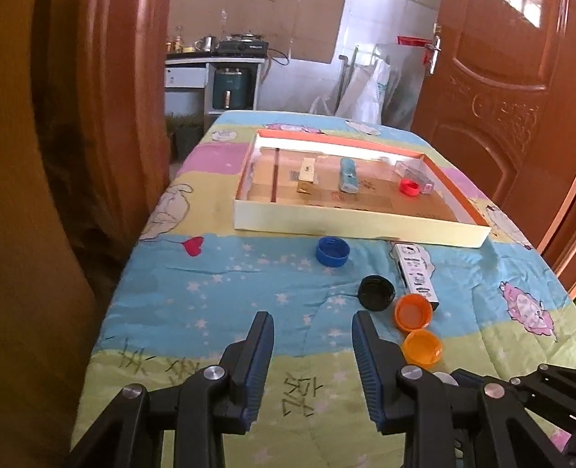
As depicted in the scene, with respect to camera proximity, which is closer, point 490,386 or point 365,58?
point 490,386

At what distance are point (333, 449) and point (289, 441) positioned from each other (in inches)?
1.02

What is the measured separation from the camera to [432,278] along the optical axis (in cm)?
24.4

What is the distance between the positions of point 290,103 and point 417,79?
38.81 inches

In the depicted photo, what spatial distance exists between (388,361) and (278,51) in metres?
2.23

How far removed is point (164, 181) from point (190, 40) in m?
2.08

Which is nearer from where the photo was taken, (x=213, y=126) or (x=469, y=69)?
(x=213, y=126)

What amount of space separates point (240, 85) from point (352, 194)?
5.327ft

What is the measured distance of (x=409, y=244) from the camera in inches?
11.17

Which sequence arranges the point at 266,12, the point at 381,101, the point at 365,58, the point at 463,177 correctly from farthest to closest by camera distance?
the point at 365,58 → the point at 266,12 → the point at 381,101 → the point at 463,177

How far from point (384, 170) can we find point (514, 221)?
0.49 metres

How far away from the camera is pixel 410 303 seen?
201 mm

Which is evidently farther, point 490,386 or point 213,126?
point 213,126

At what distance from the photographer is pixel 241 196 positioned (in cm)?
29.5

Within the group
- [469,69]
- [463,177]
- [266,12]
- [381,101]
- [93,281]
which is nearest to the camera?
[93,281]

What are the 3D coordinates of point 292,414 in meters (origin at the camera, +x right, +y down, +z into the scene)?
(0.001, 0.106, 0.141)

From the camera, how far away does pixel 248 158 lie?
356mm

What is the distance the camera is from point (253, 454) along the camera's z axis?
118 mm

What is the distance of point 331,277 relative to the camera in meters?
0.24

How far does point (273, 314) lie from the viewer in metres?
0.20

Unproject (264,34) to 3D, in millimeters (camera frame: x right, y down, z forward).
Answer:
(-220, -1509, 1724)

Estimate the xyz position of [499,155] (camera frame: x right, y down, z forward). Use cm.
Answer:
(61.8, -24.6, 63.4)

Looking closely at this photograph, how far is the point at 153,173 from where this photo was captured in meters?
0.29
